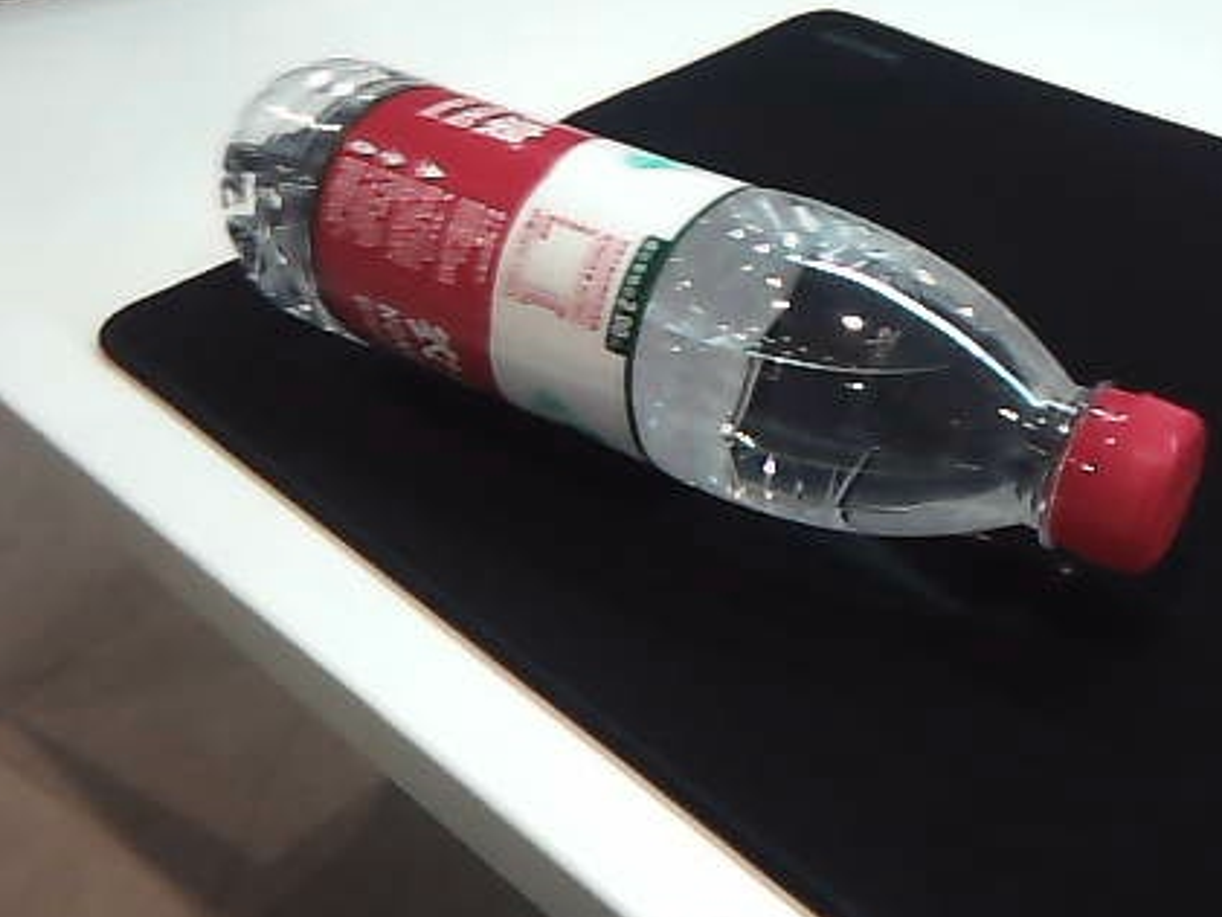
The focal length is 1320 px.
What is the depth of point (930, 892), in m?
0.21
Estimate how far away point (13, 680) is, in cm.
121.3
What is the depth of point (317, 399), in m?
0.32
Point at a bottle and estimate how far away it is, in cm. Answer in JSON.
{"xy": [732, 332], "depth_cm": 24.6}
